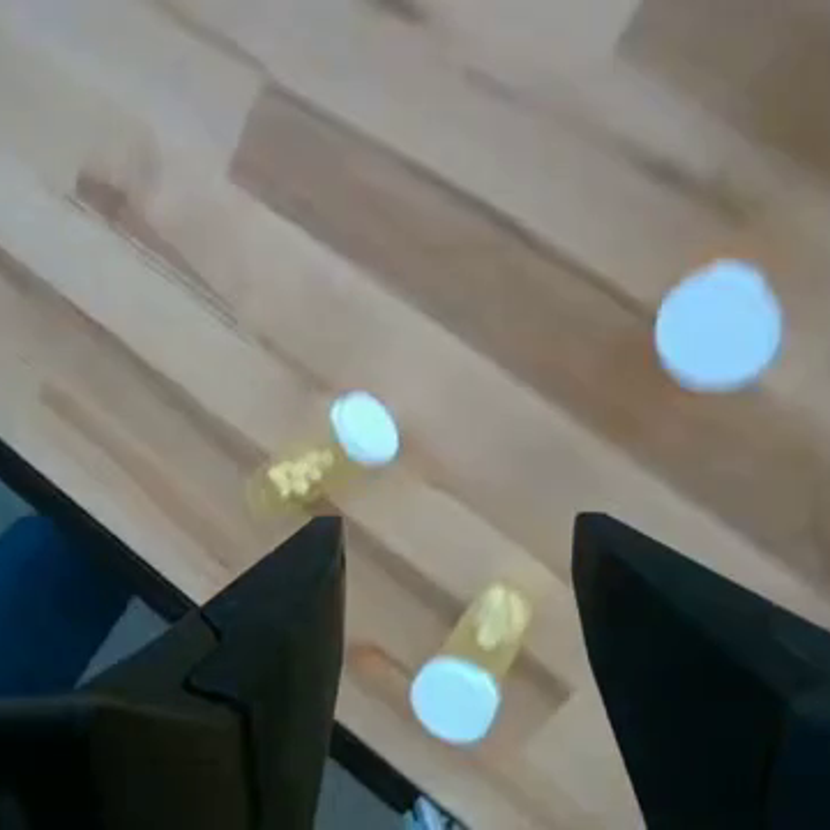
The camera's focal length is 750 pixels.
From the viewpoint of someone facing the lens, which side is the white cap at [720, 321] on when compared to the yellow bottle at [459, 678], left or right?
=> Left
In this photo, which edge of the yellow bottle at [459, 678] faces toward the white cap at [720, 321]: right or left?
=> Right
